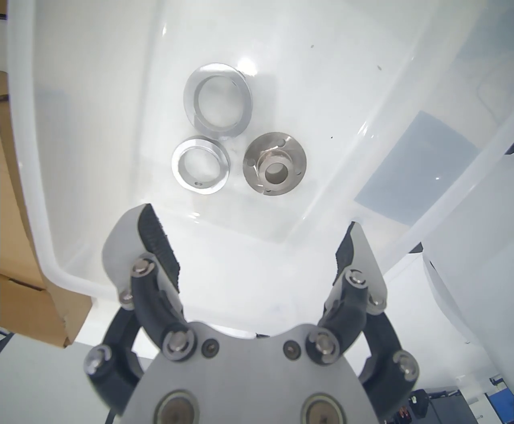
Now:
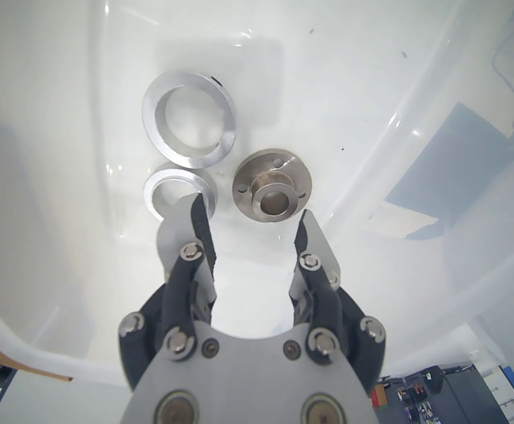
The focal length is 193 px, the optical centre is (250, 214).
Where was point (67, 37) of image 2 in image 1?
[133, 29]
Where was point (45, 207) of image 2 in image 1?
[81, 167]
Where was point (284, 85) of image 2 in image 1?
[290, 83]
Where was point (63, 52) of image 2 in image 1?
[127, 40]
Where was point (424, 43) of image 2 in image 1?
[394, 61]
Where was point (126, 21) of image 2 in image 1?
[181, 24]
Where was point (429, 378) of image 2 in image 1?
[414, 402]
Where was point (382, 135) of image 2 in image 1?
[362, 129]
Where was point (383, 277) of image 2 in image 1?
hidden
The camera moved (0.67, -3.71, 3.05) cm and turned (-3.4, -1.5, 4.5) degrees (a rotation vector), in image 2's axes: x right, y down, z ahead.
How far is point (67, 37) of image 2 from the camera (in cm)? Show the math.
In image 1: (133, 29)
Lens distortion: too large to triangulate
Depth ≈ 8.6 cm
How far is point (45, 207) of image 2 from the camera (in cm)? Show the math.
In image 1: (81, 167)
Lens distortion: too large to triangulate
Depth ≈ 14.4 cm
